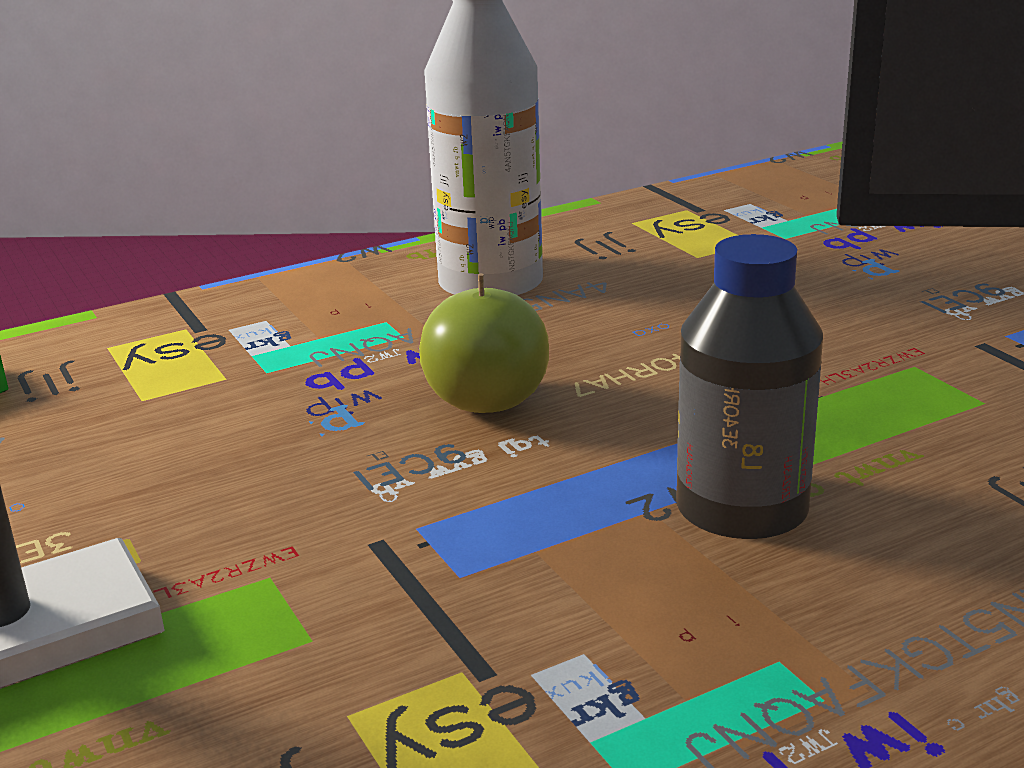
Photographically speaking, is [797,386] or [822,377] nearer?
[797,386]

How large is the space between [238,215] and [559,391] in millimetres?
2518

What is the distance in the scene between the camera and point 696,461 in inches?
19.98

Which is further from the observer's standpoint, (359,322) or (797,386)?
(359,322)

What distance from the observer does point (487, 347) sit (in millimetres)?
576

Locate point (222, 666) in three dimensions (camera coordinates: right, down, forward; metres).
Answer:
(-0.101, 0.098, 0.454)

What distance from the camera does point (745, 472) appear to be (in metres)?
0.497

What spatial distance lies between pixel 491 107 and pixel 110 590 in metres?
0.329

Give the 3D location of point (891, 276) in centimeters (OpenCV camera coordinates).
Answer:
(21.3, -6.0, 73.5)

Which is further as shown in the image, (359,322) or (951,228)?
(951,228)

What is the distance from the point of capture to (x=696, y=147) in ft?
9.477

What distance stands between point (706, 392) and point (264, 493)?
194mm

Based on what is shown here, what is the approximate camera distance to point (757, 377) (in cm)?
47.8

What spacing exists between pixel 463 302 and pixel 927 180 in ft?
0.739

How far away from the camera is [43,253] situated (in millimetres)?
2983

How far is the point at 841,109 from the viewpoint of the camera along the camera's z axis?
2.831 m

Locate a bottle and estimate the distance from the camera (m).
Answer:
[748,394], 0.482 m

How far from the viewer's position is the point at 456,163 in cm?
69.5
